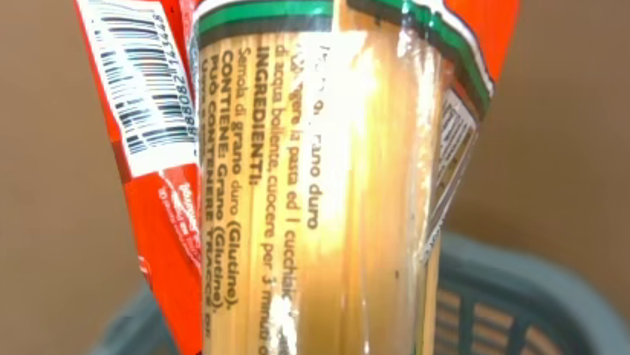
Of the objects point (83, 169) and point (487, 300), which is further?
point (83, 169)

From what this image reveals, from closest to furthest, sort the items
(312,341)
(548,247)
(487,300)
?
(312,341) → (487,300) → (548,247)

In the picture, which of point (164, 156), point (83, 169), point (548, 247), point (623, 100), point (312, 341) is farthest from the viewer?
point (548, 247)

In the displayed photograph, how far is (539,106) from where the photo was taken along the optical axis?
40.1cm

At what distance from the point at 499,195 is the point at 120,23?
1.458 ft

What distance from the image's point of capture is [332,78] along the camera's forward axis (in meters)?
0.058

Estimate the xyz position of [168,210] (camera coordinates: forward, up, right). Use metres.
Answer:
(0.108, -0.007, -0.032)

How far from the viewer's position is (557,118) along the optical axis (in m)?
0.399

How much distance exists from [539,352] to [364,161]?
308 mm

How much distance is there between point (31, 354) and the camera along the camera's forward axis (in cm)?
37.4

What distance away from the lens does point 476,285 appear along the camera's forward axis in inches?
12.65

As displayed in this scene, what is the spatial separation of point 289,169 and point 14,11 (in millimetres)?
353

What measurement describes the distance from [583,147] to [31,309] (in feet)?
1.480

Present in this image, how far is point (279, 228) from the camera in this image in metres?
0.057

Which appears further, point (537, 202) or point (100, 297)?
point (537, 202)

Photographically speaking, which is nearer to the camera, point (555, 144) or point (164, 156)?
point (164, 156)

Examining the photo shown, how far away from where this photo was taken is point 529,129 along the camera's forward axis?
42.0cm

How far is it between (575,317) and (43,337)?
378 millimetres

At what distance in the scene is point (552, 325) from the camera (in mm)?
288

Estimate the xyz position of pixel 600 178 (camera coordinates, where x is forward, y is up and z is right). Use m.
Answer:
(0.413, -0.001, 0.230)

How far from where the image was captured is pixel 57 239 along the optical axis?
1.232ft

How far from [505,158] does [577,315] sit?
20.8 cm

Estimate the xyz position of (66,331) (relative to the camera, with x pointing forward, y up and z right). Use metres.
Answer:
(0.395, -0.128, -0.207)
